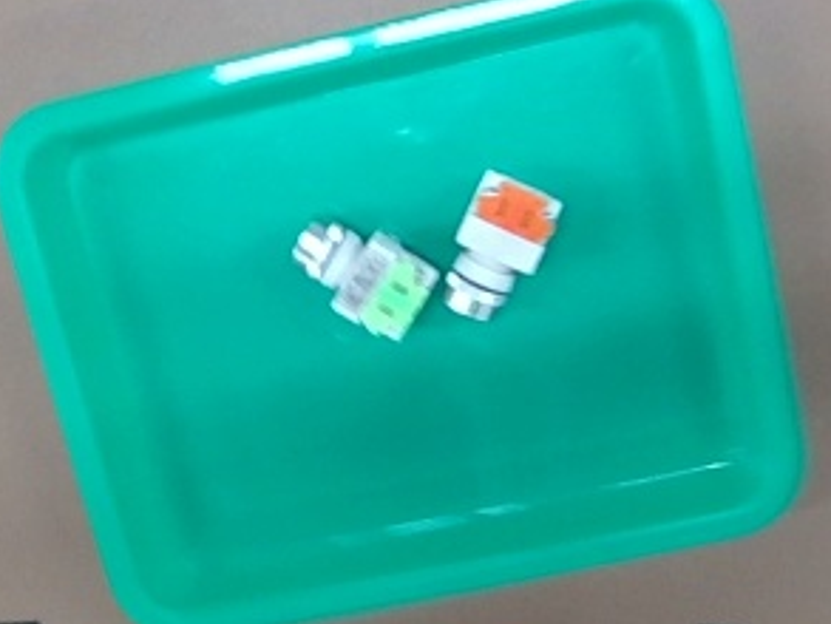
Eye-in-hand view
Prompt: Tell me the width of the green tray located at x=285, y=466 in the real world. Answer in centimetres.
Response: Approximately 33.2 centimetres.

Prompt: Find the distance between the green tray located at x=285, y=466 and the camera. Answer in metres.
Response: Its depth is about 0.542 metres.

